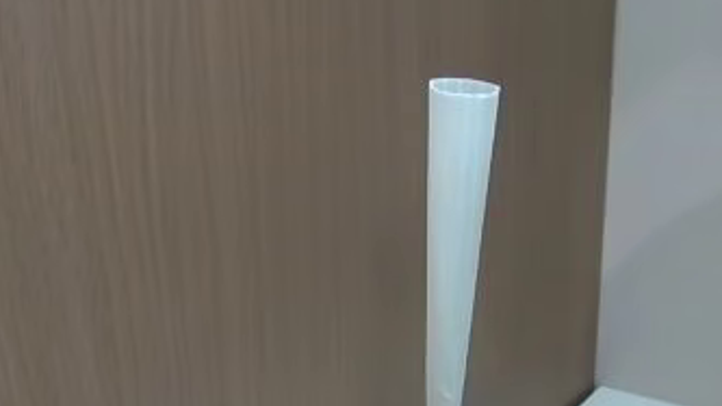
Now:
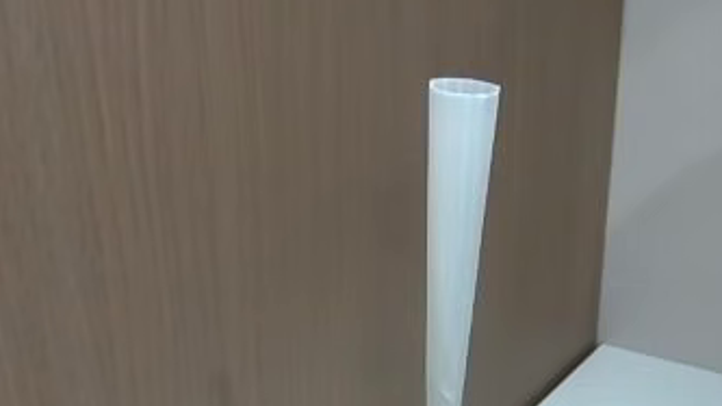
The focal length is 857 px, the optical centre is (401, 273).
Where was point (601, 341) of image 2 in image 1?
[599, 384]
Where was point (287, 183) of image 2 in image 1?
[287, 237]
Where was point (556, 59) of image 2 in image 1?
[547, 109]
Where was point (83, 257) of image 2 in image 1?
[93, 312]
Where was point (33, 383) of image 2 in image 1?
out of view
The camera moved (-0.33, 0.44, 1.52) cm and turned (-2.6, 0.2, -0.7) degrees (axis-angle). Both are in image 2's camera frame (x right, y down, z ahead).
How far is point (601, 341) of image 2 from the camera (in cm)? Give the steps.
Match in image 1: (599, 384)
Lens distortion: small
Without the rotation = (599, 384) rotated by (2.6, -0.2, 0.7) degrees = (594, 347)
Disparity in x = 594 - 601 = -7 px, too small to triangulate
Estimated depth ≈ 77.9 cm
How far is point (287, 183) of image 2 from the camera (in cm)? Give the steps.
Match in image 1: (287, 237)
Lens distortion: small
Without the rotation = (287, 237) rotated by (2.6, -0.2, 0.7) degrees = (284, 196)
Disparity in y = 196 - 183 = 13 px
Pixels from centre = 196 - 273 = -77 px
Depth = (focal length · move down - pixels from centre · move ahead) / disparity = (857 · 0.44 - (-77) · 1.52) / 13 = (377.08 - (-117.04)) / 13 = 494.12 / 13 = 38.0 cm
